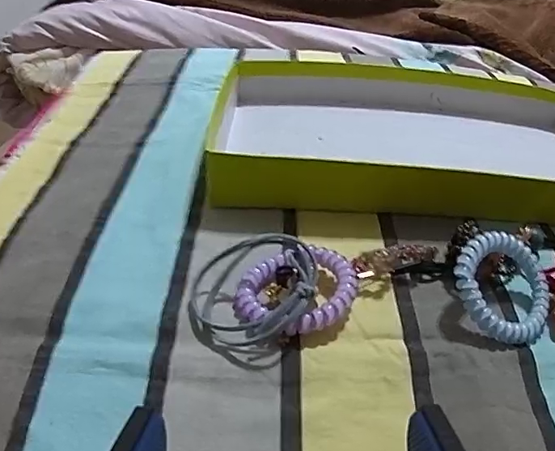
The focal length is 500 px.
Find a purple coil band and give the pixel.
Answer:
[296, 290]

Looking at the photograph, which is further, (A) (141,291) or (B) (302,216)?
(B) (302,216)

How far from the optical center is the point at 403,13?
2.584ft

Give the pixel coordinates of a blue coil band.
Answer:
(502, 290)

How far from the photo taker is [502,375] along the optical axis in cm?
18.5

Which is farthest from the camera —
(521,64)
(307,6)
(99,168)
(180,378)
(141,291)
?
(307,6)

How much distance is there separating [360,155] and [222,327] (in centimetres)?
16.4

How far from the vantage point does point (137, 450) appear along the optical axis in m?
0.093

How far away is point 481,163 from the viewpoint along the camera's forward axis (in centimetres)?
31.9

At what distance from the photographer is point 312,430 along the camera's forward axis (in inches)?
6.57

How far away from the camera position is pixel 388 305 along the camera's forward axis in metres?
0.217

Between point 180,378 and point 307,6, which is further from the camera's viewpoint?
point 307,6

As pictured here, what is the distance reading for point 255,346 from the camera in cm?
19.6

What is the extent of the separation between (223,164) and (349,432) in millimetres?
148

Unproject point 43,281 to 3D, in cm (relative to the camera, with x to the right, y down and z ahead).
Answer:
(-11.4, 2.5, 22.3)

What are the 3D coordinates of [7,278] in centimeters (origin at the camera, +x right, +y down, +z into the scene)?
(-13.5, 2.3, 22.2)

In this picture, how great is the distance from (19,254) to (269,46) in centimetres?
50.5

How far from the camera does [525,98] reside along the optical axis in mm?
373

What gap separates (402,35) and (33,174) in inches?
23.97
